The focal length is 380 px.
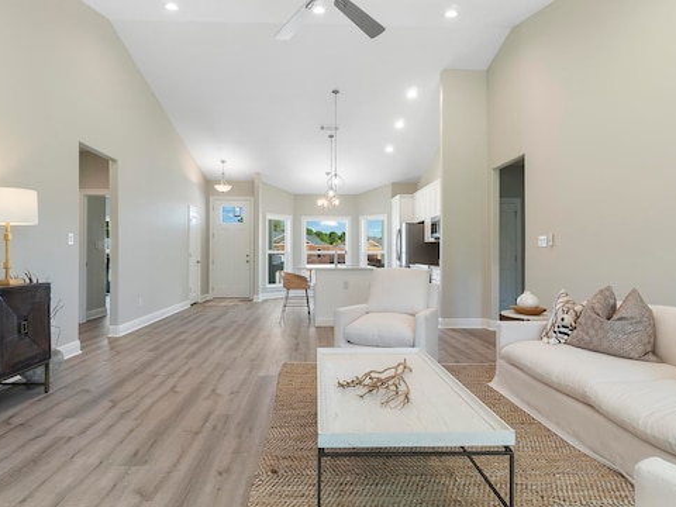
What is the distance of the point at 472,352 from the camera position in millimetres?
4038

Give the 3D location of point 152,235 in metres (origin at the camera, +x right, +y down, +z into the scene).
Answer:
(-2.77, -0.26, 5.61)

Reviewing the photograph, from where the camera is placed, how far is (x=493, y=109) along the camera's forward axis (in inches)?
203

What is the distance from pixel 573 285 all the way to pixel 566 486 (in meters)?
2.49

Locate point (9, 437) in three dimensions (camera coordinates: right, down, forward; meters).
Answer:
(-1.87, 1.04, 2.10)

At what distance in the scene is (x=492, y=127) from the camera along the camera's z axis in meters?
5.21

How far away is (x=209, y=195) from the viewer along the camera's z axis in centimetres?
857

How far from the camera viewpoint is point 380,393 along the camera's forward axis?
1.69m

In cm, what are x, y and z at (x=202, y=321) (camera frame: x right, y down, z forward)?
(-207, 104, 573)

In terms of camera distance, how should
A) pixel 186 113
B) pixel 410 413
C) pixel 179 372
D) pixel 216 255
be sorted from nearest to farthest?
1. pixel 410 413
2. pixel 179 372
3. pixel 186 113
4. pixel 216 255

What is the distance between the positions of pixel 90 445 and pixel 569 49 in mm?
4929

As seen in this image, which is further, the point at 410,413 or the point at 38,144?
the point at 38,144

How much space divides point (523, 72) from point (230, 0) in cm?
330

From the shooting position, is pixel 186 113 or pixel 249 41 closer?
pixel 249 41

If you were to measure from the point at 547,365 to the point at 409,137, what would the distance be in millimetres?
5218

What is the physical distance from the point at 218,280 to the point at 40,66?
5.78 m

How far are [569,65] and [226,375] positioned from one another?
426 centimetres

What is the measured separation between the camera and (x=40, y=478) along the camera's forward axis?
1.72m

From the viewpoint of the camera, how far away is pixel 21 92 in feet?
10.4

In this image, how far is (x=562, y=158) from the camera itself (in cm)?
386

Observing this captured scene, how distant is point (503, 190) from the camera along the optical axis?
6406mm

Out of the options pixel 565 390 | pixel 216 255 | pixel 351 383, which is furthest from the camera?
pixel 216 255

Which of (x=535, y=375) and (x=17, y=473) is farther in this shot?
(x=535, y=375)
